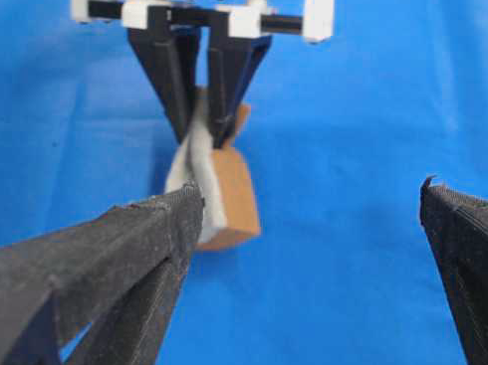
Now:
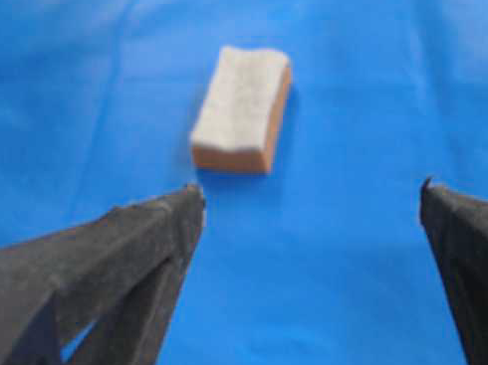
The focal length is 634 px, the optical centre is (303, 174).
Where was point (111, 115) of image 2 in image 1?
[72, 167]
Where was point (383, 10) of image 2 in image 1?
[408, 18]
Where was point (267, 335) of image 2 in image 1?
out of view
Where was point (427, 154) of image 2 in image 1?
hidden
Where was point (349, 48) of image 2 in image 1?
[365, 72]
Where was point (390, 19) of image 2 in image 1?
[417, 31]
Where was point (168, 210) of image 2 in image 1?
on the gripper
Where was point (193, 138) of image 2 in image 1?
hidden
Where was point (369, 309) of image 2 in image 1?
out of view
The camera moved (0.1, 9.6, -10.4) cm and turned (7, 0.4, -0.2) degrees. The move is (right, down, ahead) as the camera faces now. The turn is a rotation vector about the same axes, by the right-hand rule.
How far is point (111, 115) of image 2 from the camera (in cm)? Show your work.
Match in image 1: (72, 167)
Lens distortion: small
With the camera's turn undone = (72, 167) rotated by (-7, -0.4, 0.2) degrees = (65, 244)
Shift in y = 244 - 115 = 129 px
Pixels from centre = 244 - 174 = 70 px
Depth = (focal length · move down - pixels from centre · move ahead) / shift = (634 · 9.6 - 70 · (-10.4)) / 129 = (6086.4 - (-728)) / 129 = 6814.4 / 129 = 52.8 cm
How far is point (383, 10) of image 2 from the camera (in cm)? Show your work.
Match in image 1: (408, 18)
Lens distortion: small
With the camera's turn undone = (408, 18) rotated by (-7, -0.4, 0.2) degrees = (402, 99)
Shift in y = 99 - 10 = 89 px
Pixels from centre = 99 - 174 = -75 px
Depth = (focal length · move down - pixels from centre · move ahead) / shift = (634 · 9.6 - (-75) · (-10.4)) / 89 = (6086.4 - 780) / 89 = 5306.4 / 89 = 59.6 cm
